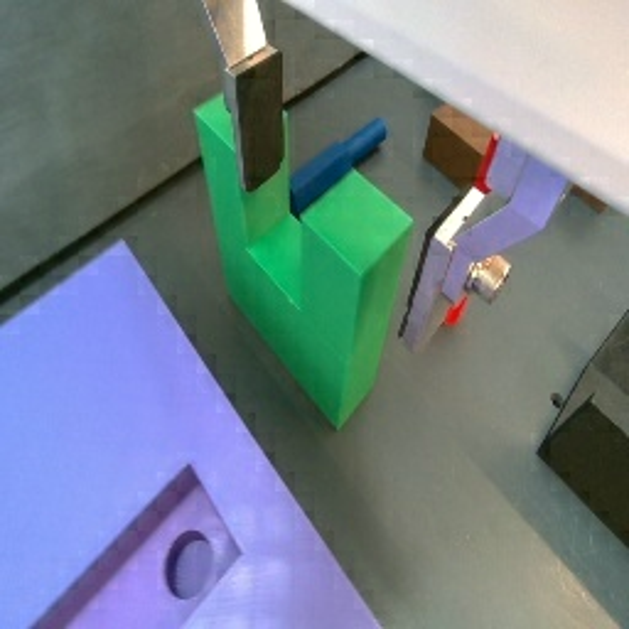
For this image, determine the depth of the board @ x=124, y=418.
=> about 156 millimeters
Next, the distance between the surface at x=441, y=389 and the board @ x=124, y=418.
=> about 167 millimeters
What depth would a depth sensor at the camera report for the surface at x=101, y=200?
=> about 267 millimeters
Quick one: depth of the surface at x=441, y=389?
=> about 224 millimeters
